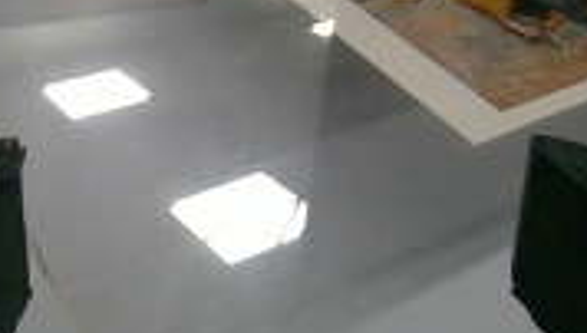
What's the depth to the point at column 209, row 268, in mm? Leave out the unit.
184
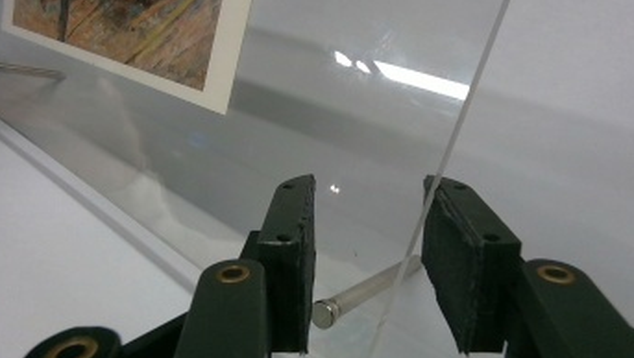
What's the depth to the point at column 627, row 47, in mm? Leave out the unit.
207
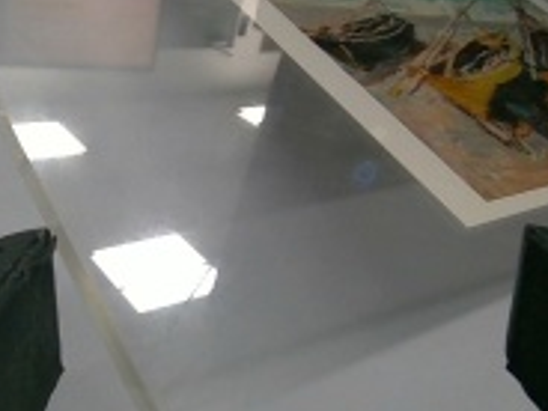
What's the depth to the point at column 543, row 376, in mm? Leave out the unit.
95
